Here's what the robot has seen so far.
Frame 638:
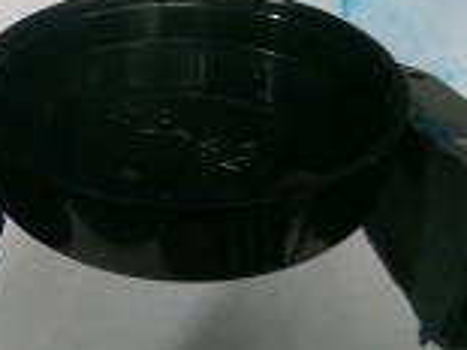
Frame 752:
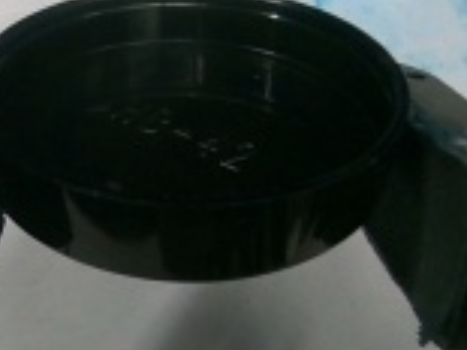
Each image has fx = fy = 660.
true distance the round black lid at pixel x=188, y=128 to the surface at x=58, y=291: 0.06m.
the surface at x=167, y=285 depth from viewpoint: 0.14m.
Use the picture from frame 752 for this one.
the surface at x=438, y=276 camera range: 0.08m.
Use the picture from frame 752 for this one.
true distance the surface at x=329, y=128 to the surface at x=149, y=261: 0.04m.
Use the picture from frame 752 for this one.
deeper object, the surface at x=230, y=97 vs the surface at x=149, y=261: The surface at x=230, y=97.
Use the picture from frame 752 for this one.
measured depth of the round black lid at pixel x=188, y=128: 0.09m.
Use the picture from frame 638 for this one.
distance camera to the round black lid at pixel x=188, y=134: 0.09m.
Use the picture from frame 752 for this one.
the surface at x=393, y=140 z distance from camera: 0.08m.
